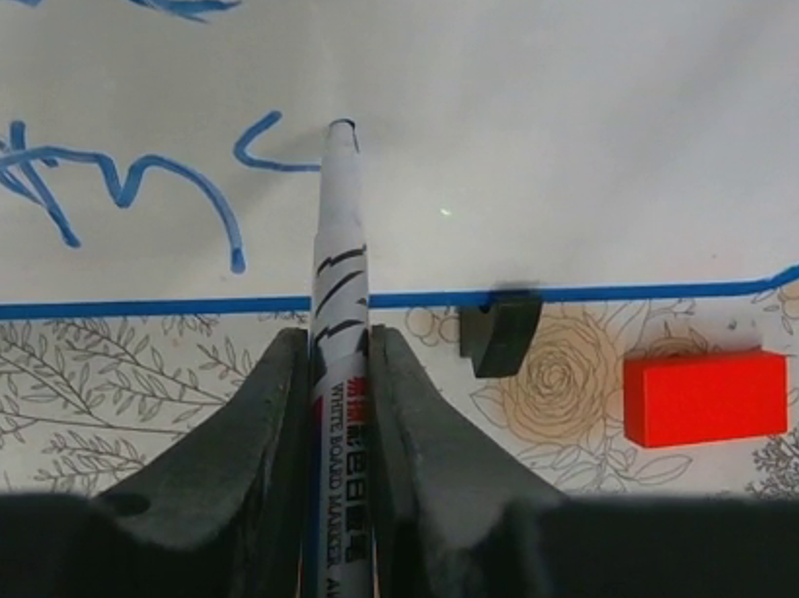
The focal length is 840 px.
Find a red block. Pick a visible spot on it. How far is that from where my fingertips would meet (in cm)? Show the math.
Where the fingertips would meet: at (338, 349), depth ≈ 14.9 cm
Red block: at (698, 400), depth ≈ 26.0 cm
Forward = object depth − fingertip depth = 26.0 − 14.9 = 11.1 cm
Right of the fingertips ≈ 11.1 cm
Down from the fingertips ≈ 3.0 cm
Straight-line distance = √(forward² + right² + down²) = √(11.1² + 11.1² + 3.0²) = 16.0 cm
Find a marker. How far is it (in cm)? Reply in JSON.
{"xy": [338, 587], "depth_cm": 10.5}
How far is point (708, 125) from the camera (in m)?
0.193
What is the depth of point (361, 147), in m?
0.186
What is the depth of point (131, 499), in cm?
7.6
